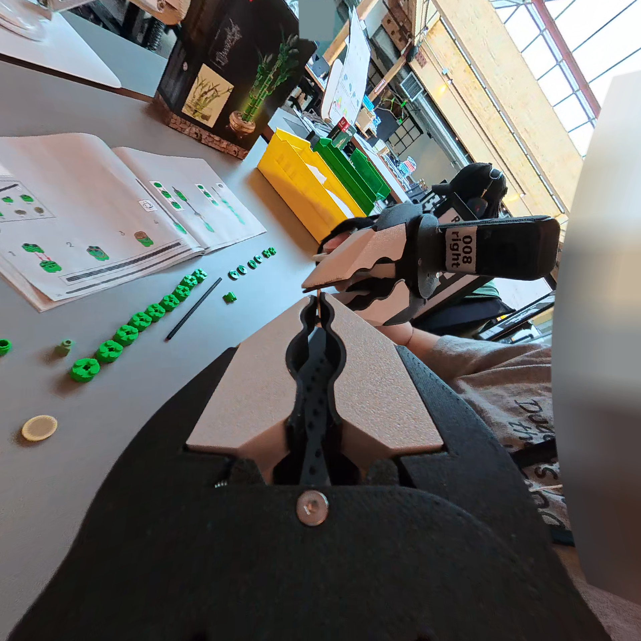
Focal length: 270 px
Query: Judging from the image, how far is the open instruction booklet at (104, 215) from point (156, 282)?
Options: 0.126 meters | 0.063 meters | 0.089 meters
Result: 0.089 meters
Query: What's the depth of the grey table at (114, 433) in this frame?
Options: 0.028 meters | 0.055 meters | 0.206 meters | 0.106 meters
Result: 0.206 meters
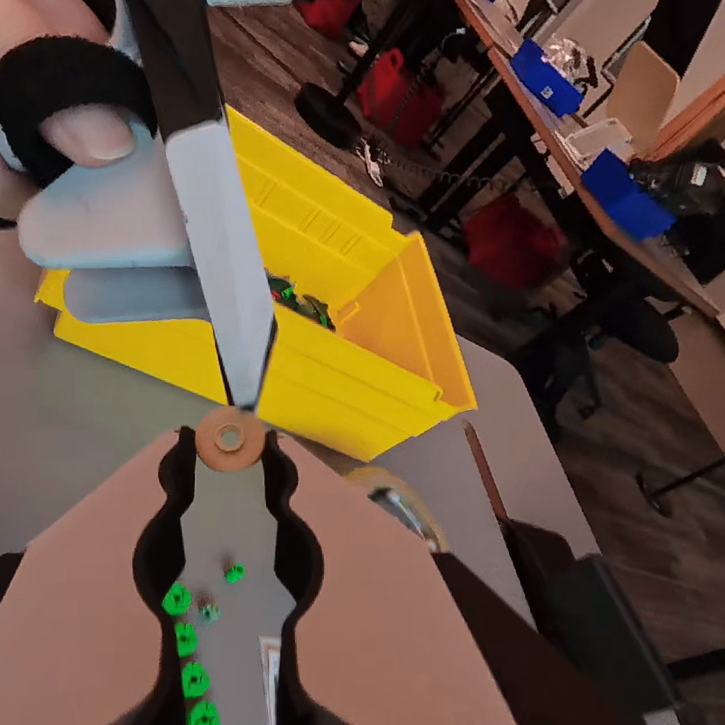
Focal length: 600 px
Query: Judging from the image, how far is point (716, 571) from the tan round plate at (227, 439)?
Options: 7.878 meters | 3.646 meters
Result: 3.646 meters
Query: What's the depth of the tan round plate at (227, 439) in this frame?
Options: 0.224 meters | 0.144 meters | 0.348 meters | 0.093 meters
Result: 0.144 meters
